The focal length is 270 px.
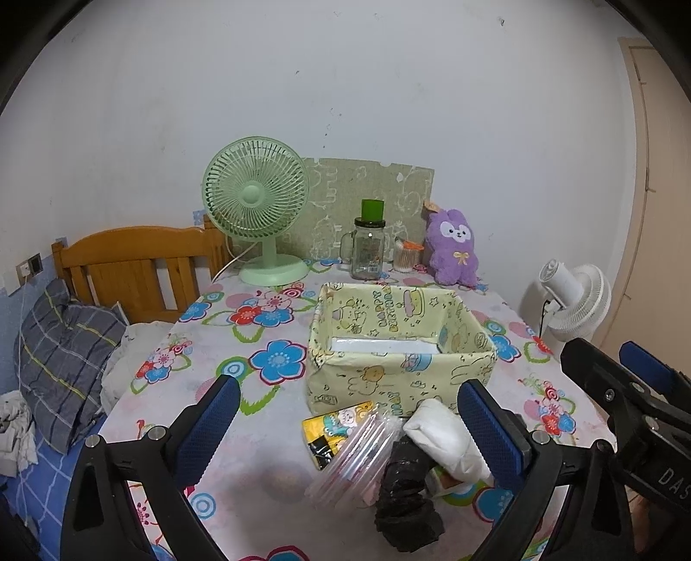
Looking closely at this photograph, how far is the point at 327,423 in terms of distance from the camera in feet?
0.767

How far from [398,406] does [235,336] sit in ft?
0.925

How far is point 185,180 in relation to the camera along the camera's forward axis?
2.007ft

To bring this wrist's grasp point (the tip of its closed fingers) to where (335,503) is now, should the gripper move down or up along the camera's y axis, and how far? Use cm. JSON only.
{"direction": "down", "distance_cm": 15.0}

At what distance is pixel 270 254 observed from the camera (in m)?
0.615

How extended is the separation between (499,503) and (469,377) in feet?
0.482

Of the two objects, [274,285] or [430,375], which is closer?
[430,375]

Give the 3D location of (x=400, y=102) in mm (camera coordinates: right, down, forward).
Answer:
(141, -533, 556)

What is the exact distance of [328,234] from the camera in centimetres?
72.7

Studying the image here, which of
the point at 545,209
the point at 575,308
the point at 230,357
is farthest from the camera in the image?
the point at 545,209

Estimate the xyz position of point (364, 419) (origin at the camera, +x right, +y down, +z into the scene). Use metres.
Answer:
(0.015, 0.112, 0.235)

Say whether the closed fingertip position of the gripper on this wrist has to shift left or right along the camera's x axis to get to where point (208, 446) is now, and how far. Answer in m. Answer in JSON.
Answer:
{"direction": "left", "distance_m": 0.050}

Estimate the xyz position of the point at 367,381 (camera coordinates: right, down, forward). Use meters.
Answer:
(0.019, 0.078, 0.252)

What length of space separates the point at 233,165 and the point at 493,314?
2.010 feet

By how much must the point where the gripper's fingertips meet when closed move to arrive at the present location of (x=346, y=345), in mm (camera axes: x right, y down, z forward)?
(-3, 30, 260)

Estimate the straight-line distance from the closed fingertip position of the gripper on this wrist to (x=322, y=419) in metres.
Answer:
0.134

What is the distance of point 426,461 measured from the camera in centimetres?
19.2

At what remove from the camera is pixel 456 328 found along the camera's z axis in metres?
0.340

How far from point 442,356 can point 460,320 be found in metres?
0.116

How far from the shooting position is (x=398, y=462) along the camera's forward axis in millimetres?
190

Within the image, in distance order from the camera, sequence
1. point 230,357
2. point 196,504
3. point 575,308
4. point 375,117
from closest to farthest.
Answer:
point 196,504 → point 230,357 → point 375,117 → point 575,308

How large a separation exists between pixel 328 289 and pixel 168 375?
269mm

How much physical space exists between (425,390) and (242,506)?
0.219 m

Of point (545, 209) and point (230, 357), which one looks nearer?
point (230, 357)

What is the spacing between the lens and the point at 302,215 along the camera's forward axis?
700mm

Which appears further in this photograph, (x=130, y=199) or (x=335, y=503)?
(x=130, y=199)

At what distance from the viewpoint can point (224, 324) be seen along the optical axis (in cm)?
43.6
